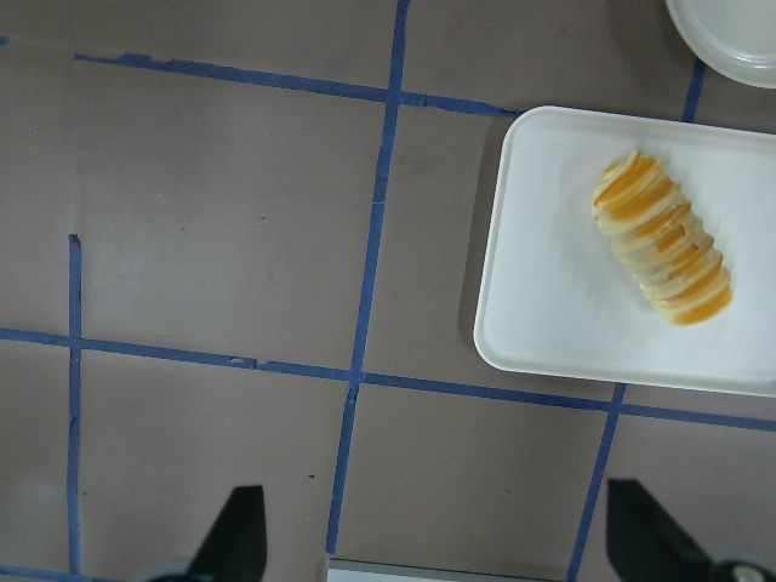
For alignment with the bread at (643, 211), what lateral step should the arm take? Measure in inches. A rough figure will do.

right by 7 in

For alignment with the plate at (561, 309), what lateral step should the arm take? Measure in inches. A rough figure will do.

right by 5 in

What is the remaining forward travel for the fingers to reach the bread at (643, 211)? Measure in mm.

279 mm

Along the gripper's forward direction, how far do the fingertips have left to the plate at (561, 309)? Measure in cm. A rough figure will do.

33 cm

